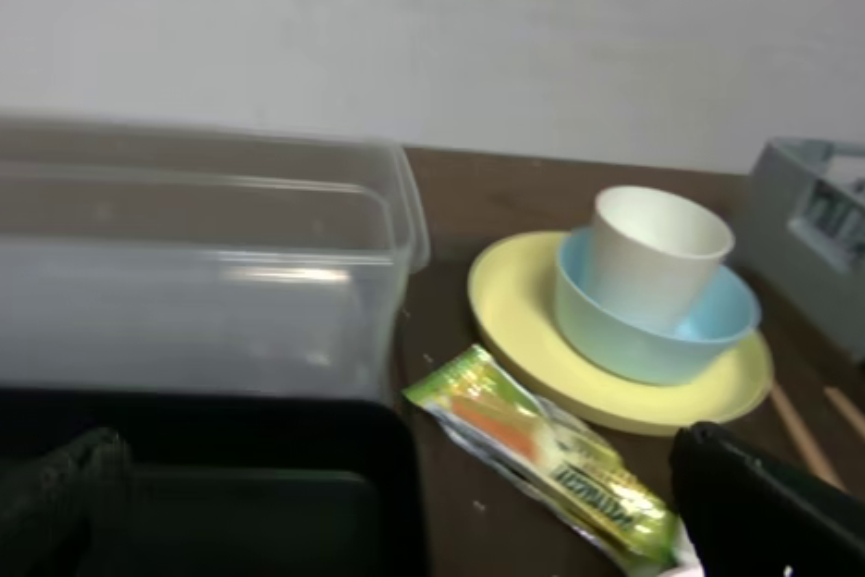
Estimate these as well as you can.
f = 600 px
Q: I'm wondering how far the bowl near [658, 357] is from the yellow-green wrapper near [511, 428]. (in cm) Leave out the unit.
A: 9.5
Q: Quick question, how long is the yellow-green wrapper, in cm? Leave out the unit.
A: 13.5
